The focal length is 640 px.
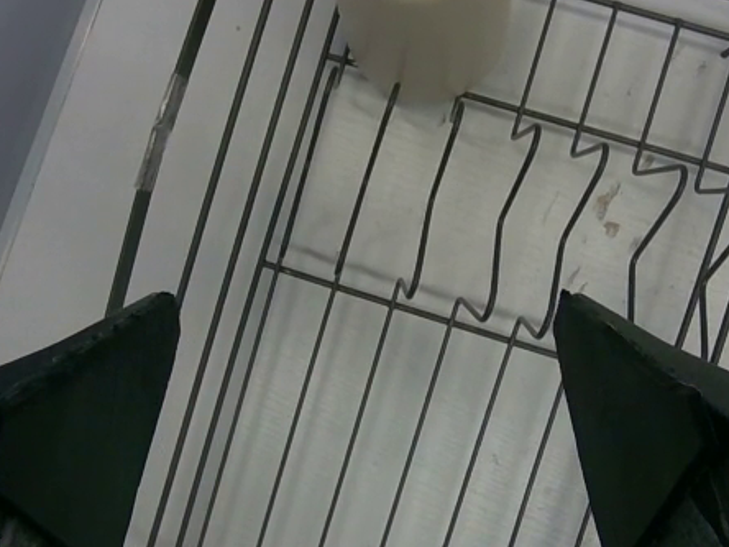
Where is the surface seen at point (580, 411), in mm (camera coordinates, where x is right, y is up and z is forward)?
(45, -28, 132)

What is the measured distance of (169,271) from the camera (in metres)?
0.361

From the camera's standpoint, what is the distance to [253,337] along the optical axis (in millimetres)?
355

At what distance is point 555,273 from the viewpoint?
0.326m

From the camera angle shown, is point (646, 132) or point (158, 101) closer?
point (646, 132)

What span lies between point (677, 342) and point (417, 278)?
136 millimetres

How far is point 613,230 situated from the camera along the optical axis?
321 mm

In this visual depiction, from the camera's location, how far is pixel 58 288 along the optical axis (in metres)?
0.372

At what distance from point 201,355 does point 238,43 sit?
0.168 m

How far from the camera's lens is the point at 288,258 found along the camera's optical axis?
34.9cm

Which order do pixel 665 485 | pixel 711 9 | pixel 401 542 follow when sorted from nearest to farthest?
1. pixel 665 485
2. pixel 711 9
3. pixel 401 542

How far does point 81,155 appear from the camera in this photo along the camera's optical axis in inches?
14.34

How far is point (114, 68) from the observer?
35.7 centimetres

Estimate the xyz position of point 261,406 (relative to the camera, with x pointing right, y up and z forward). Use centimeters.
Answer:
(-5.6, -7.2, 35.7)

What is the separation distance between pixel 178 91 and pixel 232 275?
10.7 centimetres

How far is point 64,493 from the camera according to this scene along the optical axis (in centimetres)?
10.6

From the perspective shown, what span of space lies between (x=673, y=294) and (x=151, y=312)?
10.63 inches

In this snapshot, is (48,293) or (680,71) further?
(48,293)

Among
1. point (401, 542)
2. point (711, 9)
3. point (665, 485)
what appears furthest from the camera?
point (401, 542)

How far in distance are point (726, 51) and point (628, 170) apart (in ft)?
0.248

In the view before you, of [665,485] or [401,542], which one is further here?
[401,542]

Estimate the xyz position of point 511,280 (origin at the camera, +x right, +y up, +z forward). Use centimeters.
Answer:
(7.7, -0.3, 33.1)

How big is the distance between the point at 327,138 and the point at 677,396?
0.277 m
